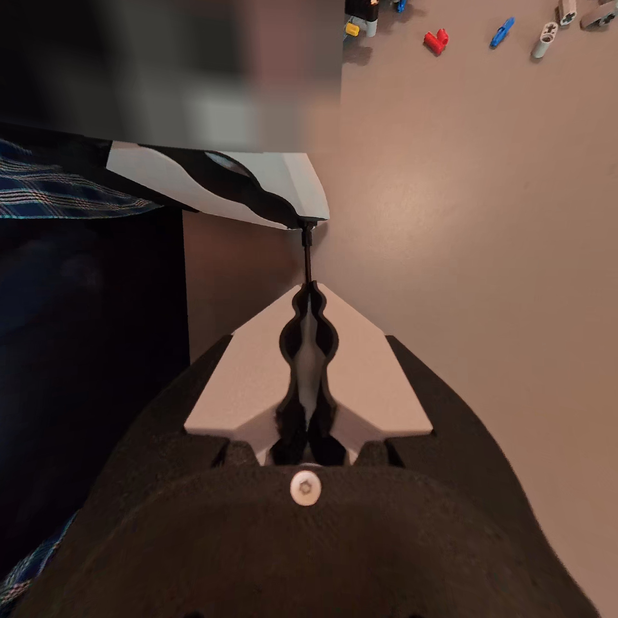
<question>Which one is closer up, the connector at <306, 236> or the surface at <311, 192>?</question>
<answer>The surface at <311, 192>.</answer>
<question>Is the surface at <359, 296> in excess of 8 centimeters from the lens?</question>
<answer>Yes.</answer>
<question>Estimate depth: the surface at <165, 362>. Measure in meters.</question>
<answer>0.164 meters.</answer>
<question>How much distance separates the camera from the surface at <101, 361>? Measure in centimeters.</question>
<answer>14.8 centimeters.</answer>
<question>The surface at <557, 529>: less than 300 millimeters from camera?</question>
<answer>Yes.</answer>
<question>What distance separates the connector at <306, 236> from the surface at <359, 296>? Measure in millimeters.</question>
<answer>47 millimeters.</answer>
